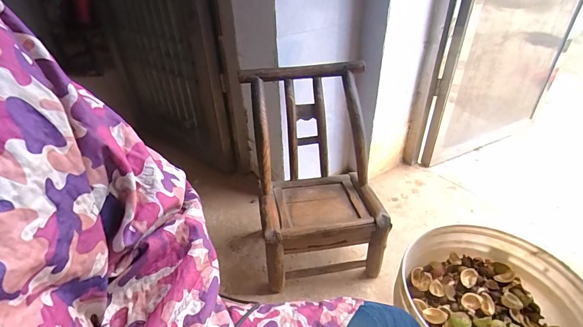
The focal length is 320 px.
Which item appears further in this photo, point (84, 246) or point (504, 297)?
point (504, 297)

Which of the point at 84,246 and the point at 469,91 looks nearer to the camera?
the point at 84,246

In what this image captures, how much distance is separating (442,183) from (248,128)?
852mm

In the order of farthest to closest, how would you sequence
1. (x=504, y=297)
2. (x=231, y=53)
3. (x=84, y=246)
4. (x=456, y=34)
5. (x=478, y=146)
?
(x=478, y=146) → (x=456, y=34) → (x=231, y=53) → (x=504, y=297) → (x=84, y=246)

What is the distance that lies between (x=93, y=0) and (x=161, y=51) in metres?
0.406

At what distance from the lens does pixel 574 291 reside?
546 mm

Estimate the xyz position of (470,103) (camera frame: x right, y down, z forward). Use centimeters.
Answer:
(85.9, -28.8, 153.2)

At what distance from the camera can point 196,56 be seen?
112.6 centimetres

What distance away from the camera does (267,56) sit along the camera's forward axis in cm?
103.9

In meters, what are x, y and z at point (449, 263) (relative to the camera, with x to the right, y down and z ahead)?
(0.331, 0.211, 0.670)

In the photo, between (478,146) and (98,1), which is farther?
(478,146)

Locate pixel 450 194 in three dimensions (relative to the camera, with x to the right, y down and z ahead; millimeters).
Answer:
(644, 124, 1297)

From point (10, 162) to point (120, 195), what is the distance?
100 millimetres

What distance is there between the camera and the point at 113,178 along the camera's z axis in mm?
228

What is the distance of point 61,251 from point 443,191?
137.2 centimetres

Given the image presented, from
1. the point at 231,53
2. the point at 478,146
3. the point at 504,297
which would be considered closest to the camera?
the point at 504,297

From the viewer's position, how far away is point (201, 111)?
1278mm

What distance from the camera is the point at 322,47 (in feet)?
3.734

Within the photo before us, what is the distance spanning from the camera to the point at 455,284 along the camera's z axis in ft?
2.073

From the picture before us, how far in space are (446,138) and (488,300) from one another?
1.008 metres

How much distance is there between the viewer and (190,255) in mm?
255

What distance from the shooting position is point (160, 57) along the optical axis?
4.359 feet

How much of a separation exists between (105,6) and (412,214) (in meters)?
1.505
